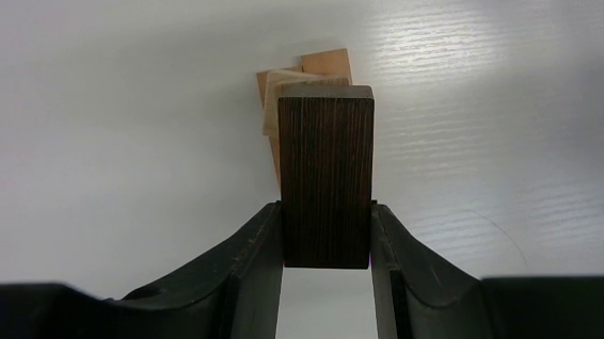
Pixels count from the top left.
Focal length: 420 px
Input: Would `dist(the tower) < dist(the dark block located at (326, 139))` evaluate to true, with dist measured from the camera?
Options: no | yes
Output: no
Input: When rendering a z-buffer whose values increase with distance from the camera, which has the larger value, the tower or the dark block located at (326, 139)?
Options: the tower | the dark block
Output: the tower
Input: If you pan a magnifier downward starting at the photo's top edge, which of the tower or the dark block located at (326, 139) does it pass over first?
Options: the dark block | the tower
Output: the tower
